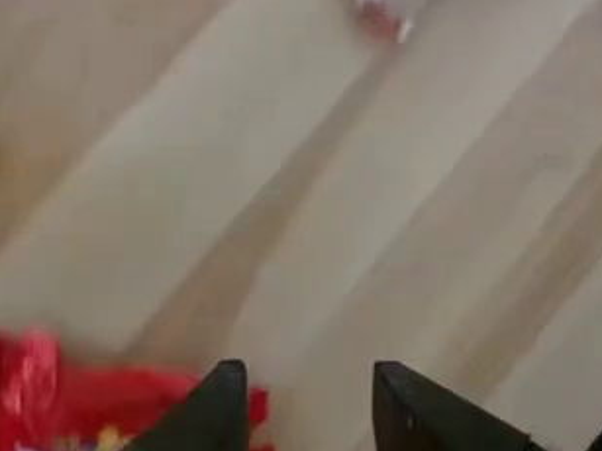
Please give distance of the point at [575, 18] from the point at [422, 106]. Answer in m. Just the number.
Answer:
0.067
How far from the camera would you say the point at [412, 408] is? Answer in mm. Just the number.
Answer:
84
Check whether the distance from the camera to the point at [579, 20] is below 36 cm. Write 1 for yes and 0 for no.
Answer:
1
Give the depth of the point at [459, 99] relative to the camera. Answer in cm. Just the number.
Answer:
21.6
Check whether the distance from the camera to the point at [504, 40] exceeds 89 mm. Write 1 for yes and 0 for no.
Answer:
1
